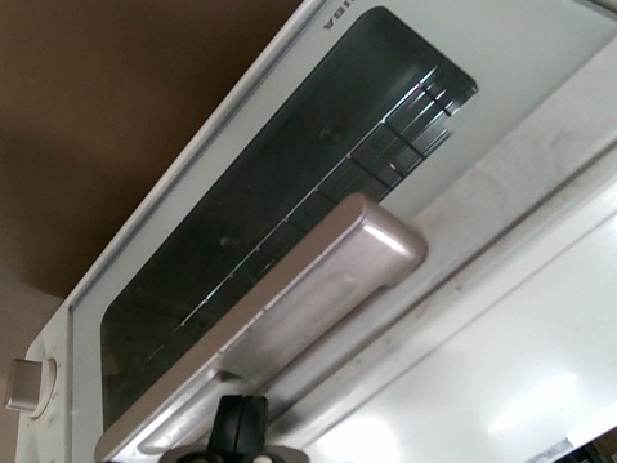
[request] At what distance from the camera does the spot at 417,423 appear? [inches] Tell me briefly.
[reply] Around 6.9 in.
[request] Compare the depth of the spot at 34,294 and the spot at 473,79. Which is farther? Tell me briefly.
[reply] My answer is the spot at 34,294.
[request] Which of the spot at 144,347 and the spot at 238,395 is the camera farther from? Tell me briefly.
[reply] The spot at 144,347, I'd say.
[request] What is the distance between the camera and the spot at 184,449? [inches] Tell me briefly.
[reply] I'd estimate 5.1 in.
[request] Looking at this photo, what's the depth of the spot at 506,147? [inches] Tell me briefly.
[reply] Looks like 5.5 in.
